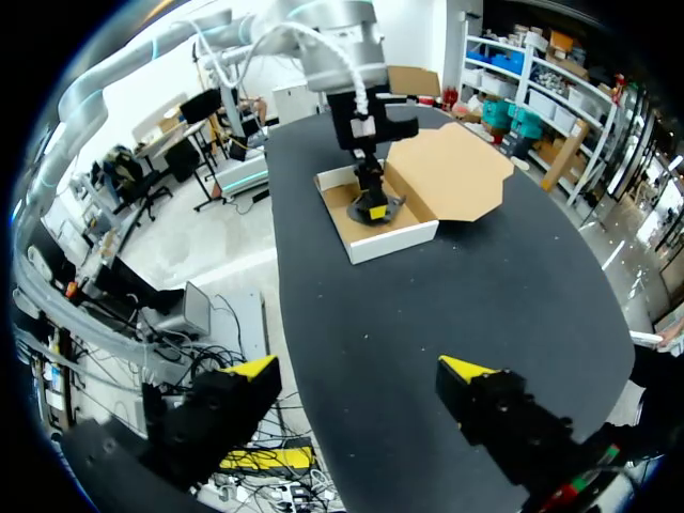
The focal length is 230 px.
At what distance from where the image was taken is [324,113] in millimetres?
721

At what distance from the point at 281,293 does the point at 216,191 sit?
2.007 m

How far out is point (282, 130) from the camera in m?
0.653

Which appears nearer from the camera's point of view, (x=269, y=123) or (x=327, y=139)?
(x=327, y=139)

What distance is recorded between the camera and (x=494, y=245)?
346mm

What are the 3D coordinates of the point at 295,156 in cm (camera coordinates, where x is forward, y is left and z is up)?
(52.7, 16.7, 31.6)

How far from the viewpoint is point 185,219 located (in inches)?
64.51

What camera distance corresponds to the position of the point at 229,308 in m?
1.024

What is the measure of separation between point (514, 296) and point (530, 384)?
0.142 m

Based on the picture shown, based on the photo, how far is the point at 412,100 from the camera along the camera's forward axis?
1.185m

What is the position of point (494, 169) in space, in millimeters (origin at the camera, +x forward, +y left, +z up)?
(301, -234, 179)

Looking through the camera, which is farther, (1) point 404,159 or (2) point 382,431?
(1) point 404,159

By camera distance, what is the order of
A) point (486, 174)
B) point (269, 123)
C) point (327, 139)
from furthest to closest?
point (269, 123)
point (327, 139)
point (486, 174)

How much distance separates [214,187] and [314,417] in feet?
7.467

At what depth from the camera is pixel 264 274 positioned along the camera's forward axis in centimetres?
123.9

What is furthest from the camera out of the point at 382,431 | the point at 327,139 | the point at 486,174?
the point at 327,139

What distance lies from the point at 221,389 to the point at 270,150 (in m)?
0.693

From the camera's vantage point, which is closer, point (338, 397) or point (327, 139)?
point (338, 397)

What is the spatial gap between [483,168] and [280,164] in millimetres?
478

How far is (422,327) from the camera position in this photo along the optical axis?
28.0 cm

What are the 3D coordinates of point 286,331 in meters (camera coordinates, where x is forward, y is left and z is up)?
(0.287, 0.096, -0.078)

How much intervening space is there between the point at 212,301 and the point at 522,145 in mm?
3182

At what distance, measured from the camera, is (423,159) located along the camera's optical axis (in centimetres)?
37.0
